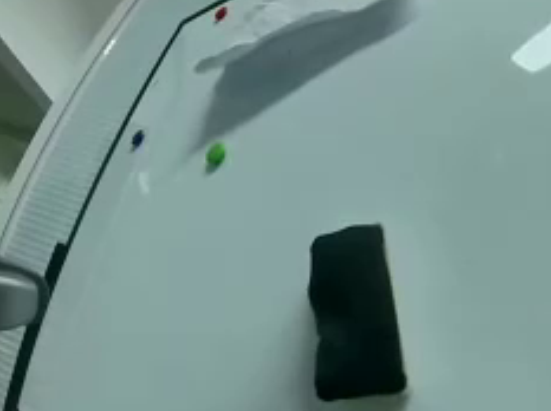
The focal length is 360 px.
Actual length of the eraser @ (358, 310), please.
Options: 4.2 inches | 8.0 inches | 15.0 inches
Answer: 4.2 inches
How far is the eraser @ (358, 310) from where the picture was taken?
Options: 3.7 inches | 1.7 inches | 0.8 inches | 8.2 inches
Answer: 8.2 inches
